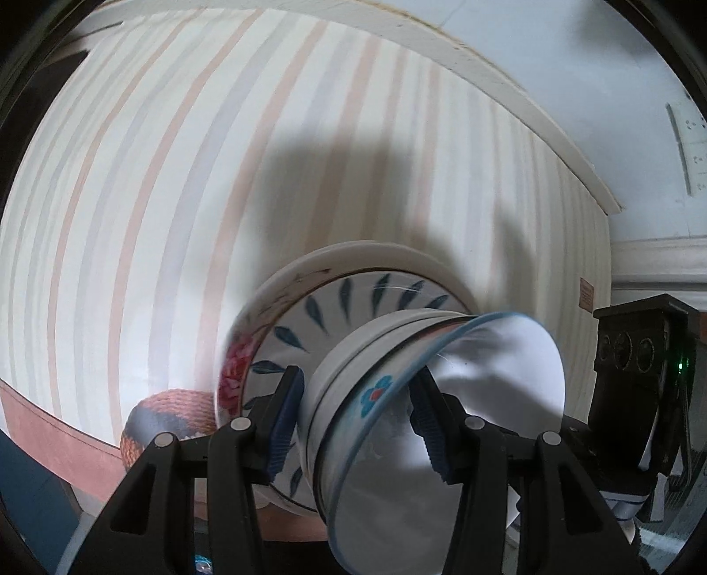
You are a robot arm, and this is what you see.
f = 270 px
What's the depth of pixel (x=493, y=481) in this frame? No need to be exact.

5 centimetres

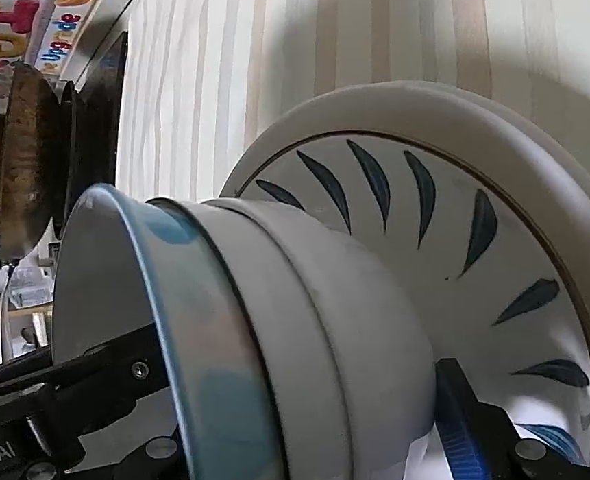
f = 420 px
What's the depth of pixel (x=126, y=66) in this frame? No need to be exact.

47 centimetres

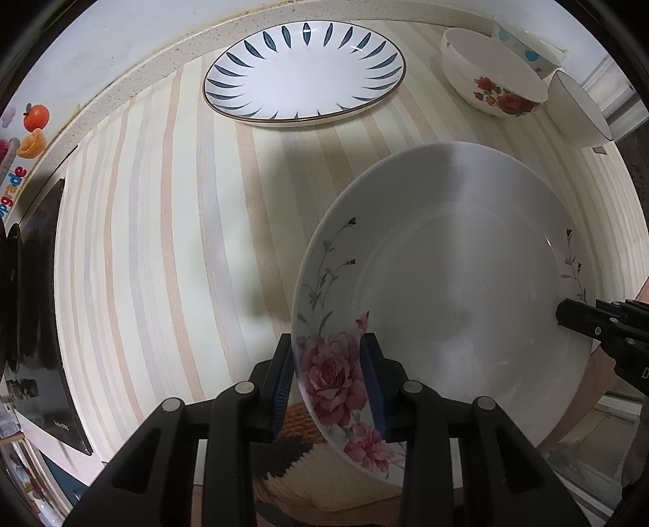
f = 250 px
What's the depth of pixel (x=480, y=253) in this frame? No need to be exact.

14 centimetres

